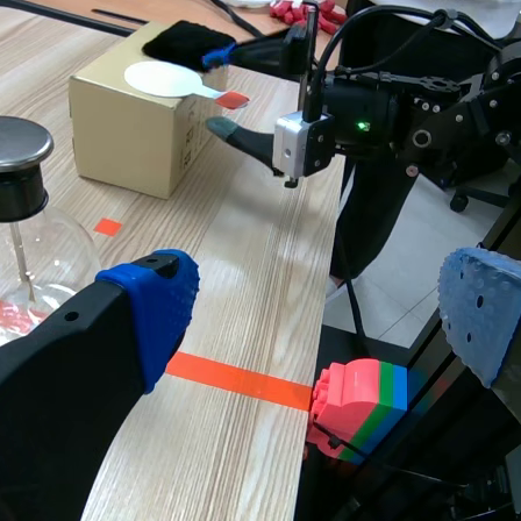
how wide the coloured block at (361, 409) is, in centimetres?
6.1 centimetres or so.
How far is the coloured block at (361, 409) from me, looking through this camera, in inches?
Looks like 11.5 inches.
